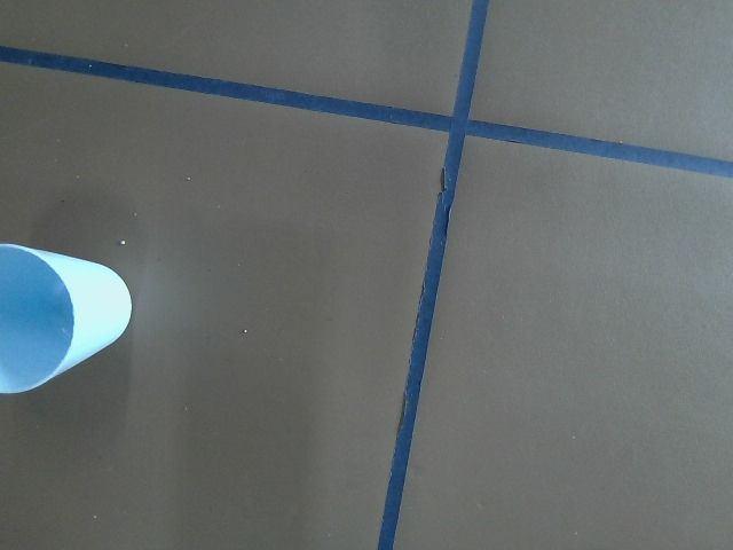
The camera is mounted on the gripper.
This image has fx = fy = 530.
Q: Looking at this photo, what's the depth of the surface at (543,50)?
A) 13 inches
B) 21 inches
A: A
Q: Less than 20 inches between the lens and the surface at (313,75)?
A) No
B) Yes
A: B
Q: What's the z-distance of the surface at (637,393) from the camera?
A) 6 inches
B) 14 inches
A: B
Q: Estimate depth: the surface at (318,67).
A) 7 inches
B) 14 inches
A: B
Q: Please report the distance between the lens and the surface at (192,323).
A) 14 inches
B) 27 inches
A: A
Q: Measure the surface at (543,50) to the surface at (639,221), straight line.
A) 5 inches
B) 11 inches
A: A
